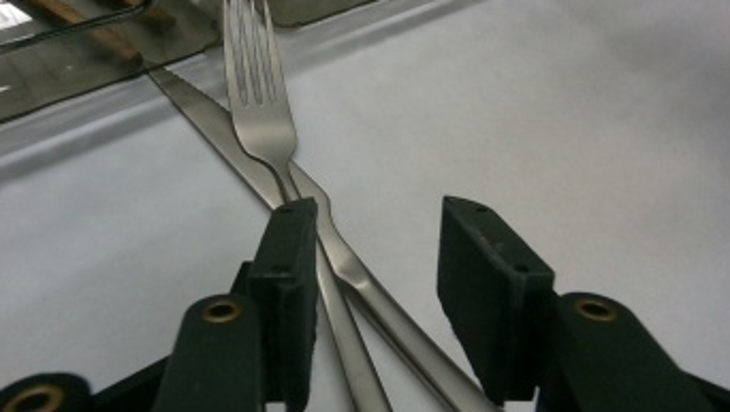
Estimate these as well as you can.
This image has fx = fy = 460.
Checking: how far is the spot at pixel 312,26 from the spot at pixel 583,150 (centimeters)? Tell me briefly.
Estimated: 14.4 centimeters.
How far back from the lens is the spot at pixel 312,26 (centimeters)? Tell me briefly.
I'd say 21.8 centimeters.
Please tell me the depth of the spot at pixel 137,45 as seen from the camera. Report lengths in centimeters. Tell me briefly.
Close to 16.3 centimeters.
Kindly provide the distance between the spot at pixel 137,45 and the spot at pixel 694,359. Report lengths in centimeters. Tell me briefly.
Around 24.4 centimeters.
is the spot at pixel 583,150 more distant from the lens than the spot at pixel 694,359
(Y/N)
Y
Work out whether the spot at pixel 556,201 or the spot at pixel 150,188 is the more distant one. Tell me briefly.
That would be the spot at pixel 556,201.
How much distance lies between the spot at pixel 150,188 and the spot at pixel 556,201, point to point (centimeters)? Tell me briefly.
approx 16.6 centimeters
